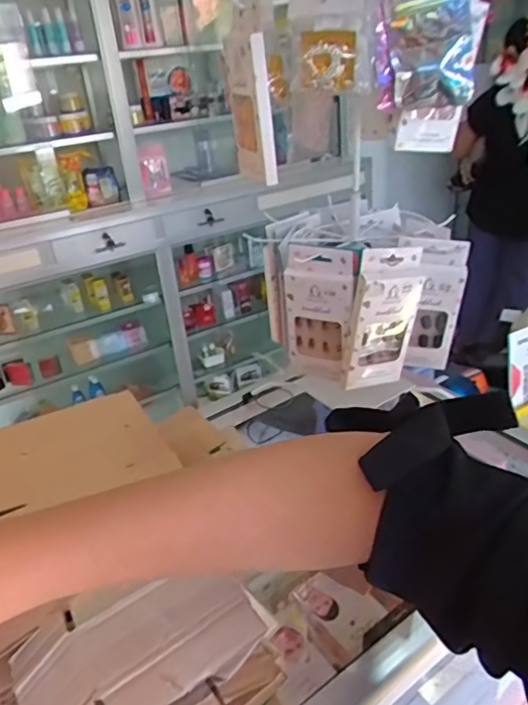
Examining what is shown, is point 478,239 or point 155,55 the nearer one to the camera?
point 155,55

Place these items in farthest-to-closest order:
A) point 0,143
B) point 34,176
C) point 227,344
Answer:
1. point 227,344
2. point 34,176
3. point 0,143

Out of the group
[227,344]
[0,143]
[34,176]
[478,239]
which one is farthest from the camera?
[478,239]

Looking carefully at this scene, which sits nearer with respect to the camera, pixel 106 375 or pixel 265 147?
pixel 265 147

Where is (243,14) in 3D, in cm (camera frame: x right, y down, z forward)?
(-1.7, -28.8, 47.3)

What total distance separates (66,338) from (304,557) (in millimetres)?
1766

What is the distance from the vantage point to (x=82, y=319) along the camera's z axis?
6.233 ft

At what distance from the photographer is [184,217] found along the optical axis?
193.8cm

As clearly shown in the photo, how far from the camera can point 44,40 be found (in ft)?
5.55

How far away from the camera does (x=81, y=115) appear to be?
1.88m

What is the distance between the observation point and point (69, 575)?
264 mm

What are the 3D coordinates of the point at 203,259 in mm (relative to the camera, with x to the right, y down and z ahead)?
(-222, -343, 2057)

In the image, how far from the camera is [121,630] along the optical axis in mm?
340

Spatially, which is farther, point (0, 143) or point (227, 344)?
point (227, 344)

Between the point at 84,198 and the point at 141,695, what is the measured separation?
6.123ft

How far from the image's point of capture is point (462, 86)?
419 millimetres

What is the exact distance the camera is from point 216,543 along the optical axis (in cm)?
29.2

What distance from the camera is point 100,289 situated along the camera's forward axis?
1888 mm

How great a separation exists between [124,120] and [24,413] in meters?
1.06

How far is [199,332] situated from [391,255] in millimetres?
1682

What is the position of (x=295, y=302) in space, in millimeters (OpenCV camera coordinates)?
(31, -50, 559)

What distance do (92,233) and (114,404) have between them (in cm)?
133.6

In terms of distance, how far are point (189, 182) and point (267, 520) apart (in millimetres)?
1969
